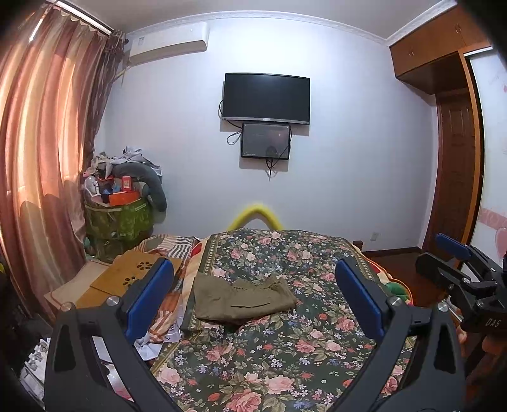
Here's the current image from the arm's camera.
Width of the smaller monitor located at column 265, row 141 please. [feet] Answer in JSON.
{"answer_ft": 1.3}
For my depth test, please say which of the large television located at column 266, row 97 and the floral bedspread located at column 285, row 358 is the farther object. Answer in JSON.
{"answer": "large television"}
